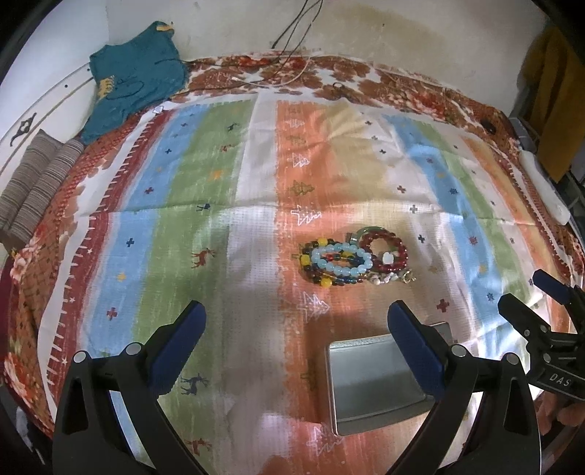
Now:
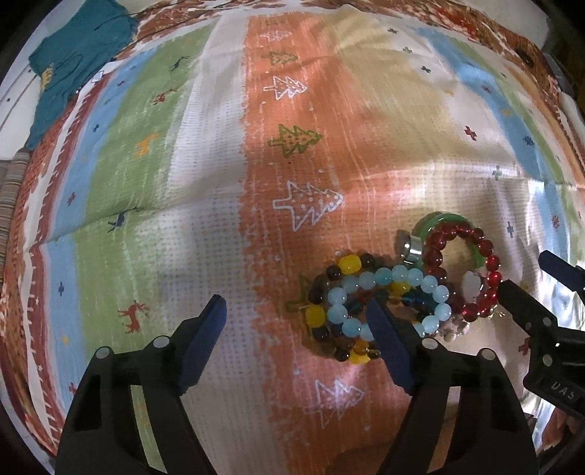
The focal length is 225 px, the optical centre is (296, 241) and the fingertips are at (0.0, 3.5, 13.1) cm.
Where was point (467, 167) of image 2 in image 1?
[390, 206]
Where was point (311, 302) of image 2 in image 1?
[303, 254]
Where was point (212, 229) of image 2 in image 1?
[261, 219]
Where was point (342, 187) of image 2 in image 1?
[321, 209]
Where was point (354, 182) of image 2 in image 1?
[327, 207]
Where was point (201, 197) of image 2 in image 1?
[256, 204]
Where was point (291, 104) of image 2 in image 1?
[301, 170]
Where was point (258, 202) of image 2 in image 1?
[284, 210]
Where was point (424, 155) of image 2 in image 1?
[364, 199]
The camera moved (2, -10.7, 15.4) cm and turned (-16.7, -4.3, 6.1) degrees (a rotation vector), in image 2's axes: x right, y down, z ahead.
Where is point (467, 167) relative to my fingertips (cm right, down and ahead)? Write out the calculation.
In image 1: (390, 206)
Lens distortion: too large to triangulate
Depth ≈ 14.6 cm
Right of the camera ≈ 14.9 cm
Down from the camera ≈ -6.4 cm
Offset = (right, down, depth) - fingertips = (14.9, -6.4, 14.6) - (0.0, 3.5, 13.1) = (14.9, -9.9, 1.5) cm
Is that point where the fingertips would close? no
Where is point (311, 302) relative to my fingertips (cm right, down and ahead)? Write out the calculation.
In image 1: (303, 254)
Lens distortion: small
Corrected for the turn = (303, 254) rotated by (16.7, 4.3, -6.1) degrees = (318, 186)
Disparity in y = 186 - 302 = -116 px
Pixels from centre = 186 - 241 = -55 px
Depth = (focal length × move down - pixels from centre × move ahead) / disparity = (225 × (-10.7) - (-55) × 15.4) / (-116) = (-2407.5 - (-847)) / (-116) = -1560.5 / (-116) = 13.5 cm
Right of the camera ≈ 0.9 cm
Down from the camera ≈ 3.8 cm
Offset = (right, down, depth) - fingertips = (0.9, 3.8, 13.5) - (0.0, 3.5, 13.1) = (0.9, 0.3, 0.4) cm
Is that point where the fingertips would close? yes
